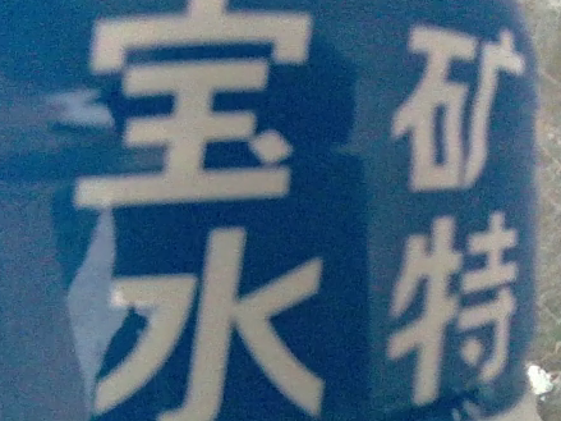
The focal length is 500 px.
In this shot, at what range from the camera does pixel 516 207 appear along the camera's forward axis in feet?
0.30

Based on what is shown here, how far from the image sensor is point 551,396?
0.298ft

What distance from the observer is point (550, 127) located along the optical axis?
91 mm

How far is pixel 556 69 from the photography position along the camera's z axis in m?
0.09

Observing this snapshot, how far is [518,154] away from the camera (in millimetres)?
91

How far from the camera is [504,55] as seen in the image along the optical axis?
8.9cm

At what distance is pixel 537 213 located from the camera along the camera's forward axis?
9.1cm
